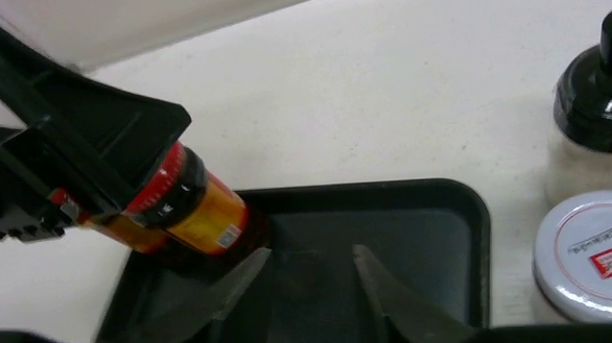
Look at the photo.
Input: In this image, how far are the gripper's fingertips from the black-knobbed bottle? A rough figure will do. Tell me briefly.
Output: approx 16 cm
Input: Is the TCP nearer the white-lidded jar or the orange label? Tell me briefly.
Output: The white-lidded jar — that one's closer.
